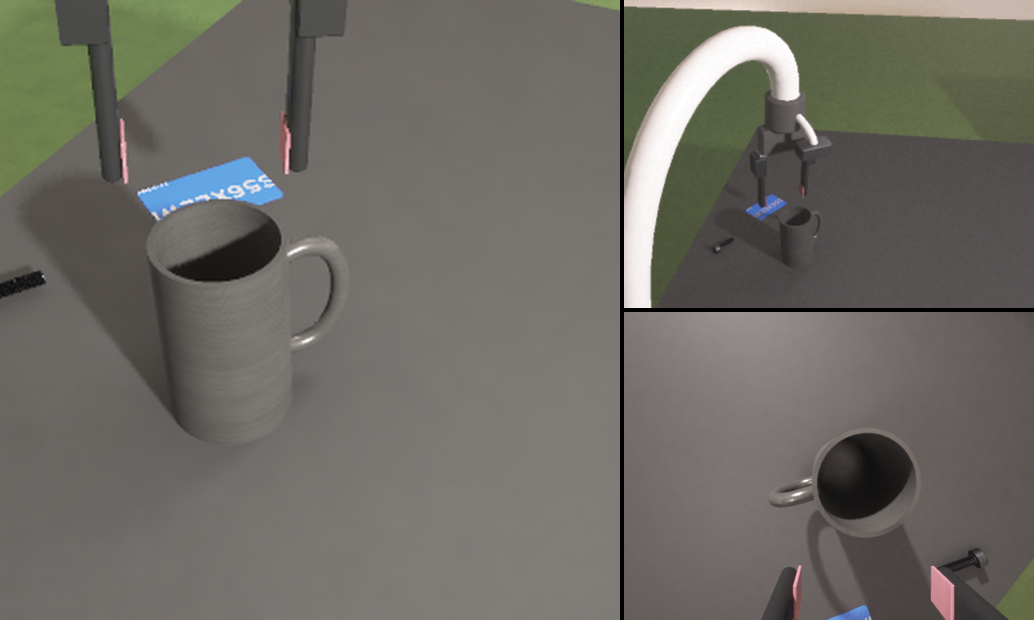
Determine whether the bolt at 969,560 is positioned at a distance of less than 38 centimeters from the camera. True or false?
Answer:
true
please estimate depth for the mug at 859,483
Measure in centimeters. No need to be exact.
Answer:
25 centimeters
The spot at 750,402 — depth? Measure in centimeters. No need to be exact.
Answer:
24 centimeters
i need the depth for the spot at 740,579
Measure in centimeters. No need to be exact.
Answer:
25 centimeters
